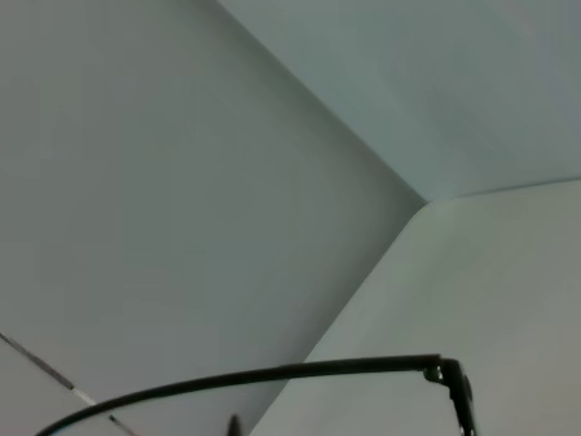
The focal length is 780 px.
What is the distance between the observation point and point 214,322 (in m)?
0.76

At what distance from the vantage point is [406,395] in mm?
610

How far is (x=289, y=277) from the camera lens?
0.79 metres

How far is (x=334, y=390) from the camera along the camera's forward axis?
0.71 metres

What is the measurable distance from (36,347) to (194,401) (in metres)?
0.15

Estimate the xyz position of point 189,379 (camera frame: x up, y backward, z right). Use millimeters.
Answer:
(-155, -750, -96)

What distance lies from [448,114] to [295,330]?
273mm

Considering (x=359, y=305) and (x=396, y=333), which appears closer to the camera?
(x=396, y=333)

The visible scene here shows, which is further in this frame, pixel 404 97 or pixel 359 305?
pixel 359 305

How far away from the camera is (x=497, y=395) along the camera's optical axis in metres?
0.52

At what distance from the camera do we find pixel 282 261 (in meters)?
0.79

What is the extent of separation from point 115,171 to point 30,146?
76mm

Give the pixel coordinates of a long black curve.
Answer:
(260, 375)

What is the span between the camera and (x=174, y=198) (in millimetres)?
744

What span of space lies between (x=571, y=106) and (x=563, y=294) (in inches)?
5.14

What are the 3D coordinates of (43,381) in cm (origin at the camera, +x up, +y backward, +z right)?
(-14.5, -70.2, -22.0)

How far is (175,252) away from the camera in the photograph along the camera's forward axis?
29.34 inches
